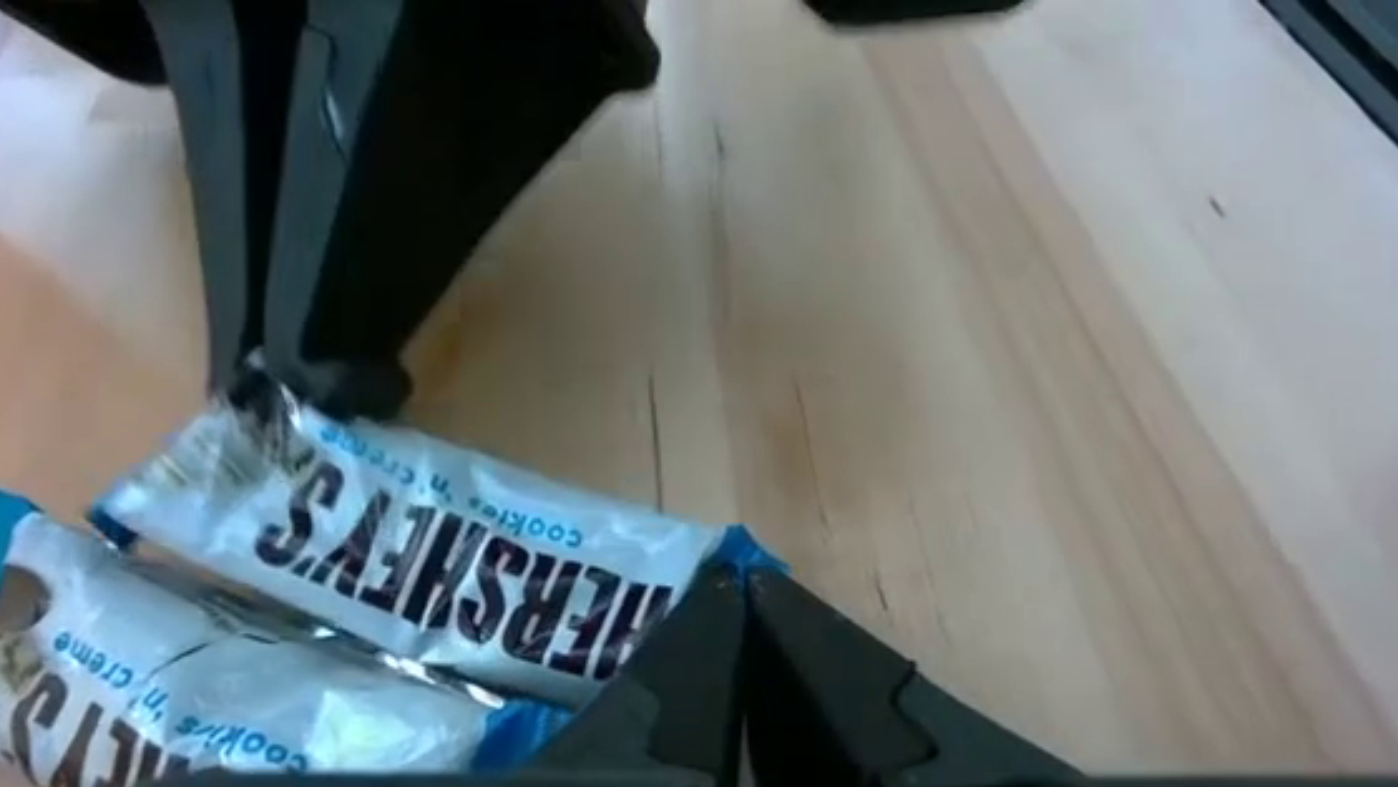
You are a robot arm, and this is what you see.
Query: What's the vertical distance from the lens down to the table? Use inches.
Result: 3.9 inches.
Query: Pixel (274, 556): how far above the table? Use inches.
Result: 0.6 inches.
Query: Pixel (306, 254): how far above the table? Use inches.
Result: 1.3 inches.
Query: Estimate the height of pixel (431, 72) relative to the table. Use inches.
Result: 1.7 inches.
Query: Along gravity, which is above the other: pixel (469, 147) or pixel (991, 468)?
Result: Pixel (469, 147).
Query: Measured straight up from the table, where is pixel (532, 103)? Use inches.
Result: 1.2 inches.
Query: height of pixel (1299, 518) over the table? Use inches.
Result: 0.0 inches.
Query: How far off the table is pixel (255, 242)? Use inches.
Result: 1.2 inches.
